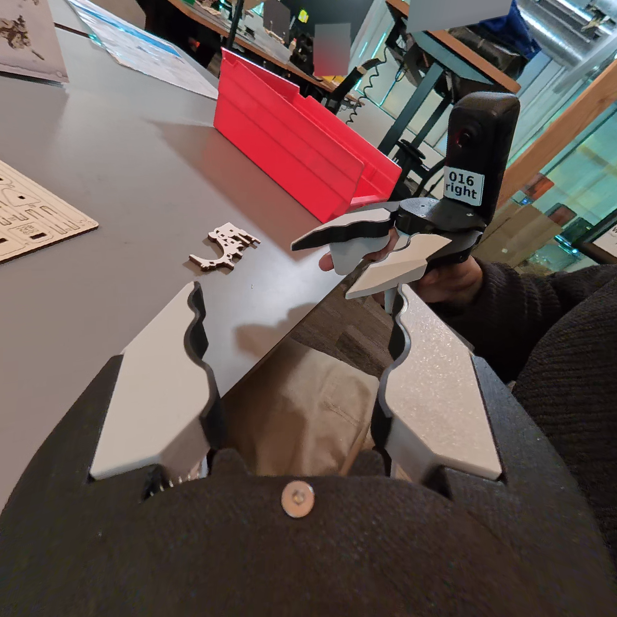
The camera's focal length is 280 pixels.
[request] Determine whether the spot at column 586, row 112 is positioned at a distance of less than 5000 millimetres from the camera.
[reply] yes
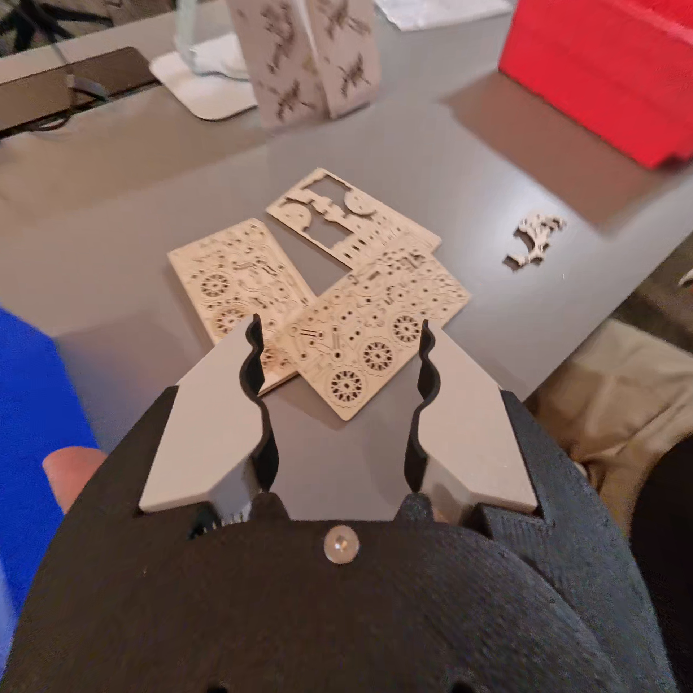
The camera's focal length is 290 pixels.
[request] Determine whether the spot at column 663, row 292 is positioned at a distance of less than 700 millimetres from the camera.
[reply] no
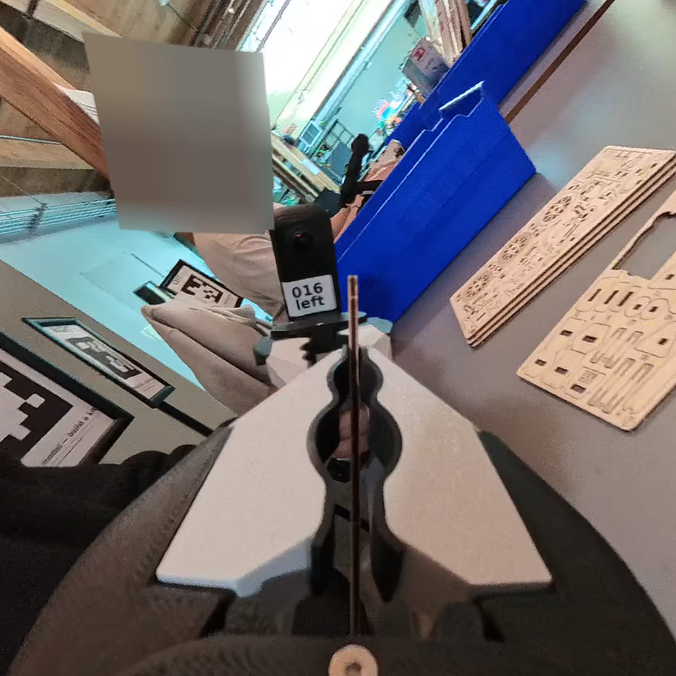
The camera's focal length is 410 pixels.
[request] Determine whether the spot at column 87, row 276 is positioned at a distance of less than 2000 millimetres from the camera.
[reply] no
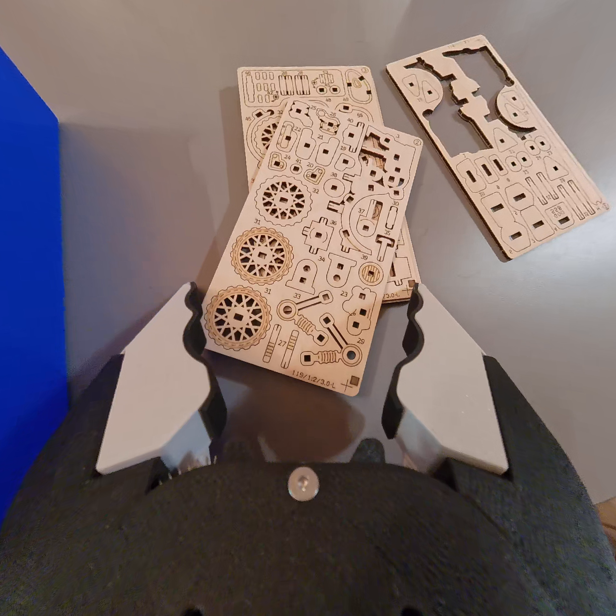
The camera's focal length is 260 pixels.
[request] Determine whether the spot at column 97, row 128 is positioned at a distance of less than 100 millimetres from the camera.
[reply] no
